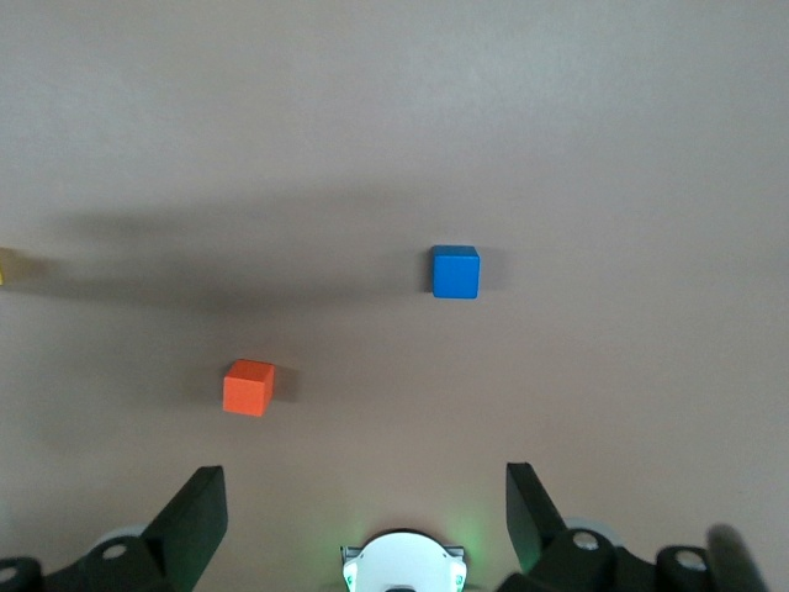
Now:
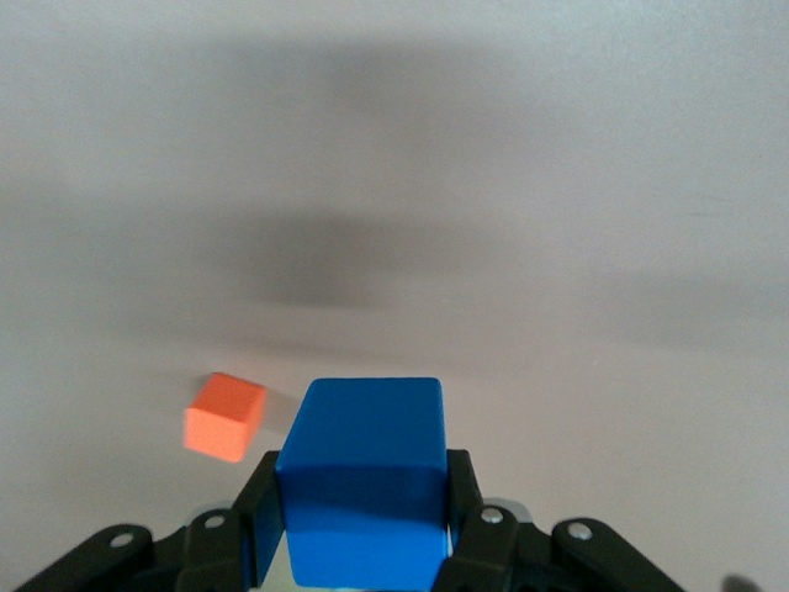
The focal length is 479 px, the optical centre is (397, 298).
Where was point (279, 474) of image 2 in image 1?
on the gripper
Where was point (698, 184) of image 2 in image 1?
[507, 183]
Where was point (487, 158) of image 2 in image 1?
[392, 185]
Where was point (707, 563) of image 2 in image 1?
[599, 445]
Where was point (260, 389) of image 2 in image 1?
[270, 365]
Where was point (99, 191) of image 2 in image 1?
[159, 240]
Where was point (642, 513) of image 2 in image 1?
[545, 413]
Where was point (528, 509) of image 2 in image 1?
[469, 428]
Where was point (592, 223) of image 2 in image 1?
[457, 213]
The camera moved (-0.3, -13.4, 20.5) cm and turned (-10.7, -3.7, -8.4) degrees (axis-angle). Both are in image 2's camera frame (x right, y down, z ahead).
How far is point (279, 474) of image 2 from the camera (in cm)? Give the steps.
Same point in image 1: it moves with the camera, so can't triangulate
Estimated depth ≈ 13.7 cm
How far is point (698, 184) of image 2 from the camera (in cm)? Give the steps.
Same point in image 1: (507, 183)
Lens distortion: small
Corrected for the turn = (507, 183) rotated by (10.7, 3.7, 8.4) degrees = (572, 102)
Shift in x = 572 − 698 = -126 px
Pixels from centre = 572 − 397 = 175 px
Depth = (focal length × move right − pixels from centre × move ahead) / shift = (479 × (-0.3) − 175 × 20.5) / (-126) = (-143.7 − 3587.5) / (-126) = -3731.2 / (-126) = 29.6 cm
